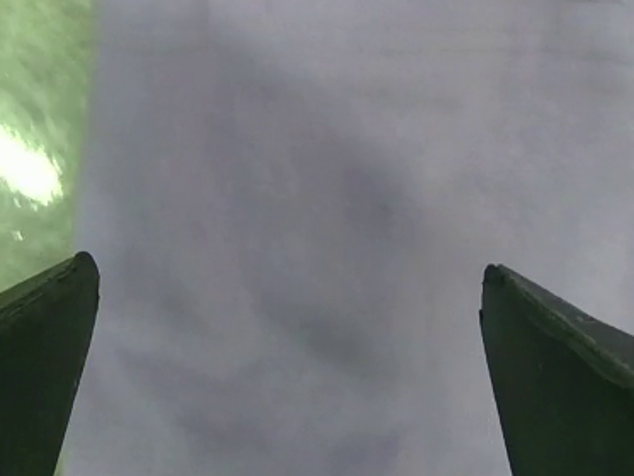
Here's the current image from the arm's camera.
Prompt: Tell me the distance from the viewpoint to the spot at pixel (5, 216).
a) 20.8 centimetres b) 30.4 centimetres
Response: a

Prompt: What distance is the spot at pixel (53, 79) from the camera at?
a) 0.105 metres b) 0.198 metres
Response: b

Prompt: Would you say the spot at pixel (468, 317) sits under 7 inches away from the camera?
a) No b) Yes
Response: a

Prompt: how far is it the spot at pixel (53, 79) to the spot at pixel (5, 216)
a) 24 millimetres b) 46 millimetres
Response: b

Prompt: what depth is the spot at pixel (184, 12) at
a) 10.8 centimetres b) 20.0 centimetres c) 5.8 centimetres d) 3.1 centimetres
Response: b

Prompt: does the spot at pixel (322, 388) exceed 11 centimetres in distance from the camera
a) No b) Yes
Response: b

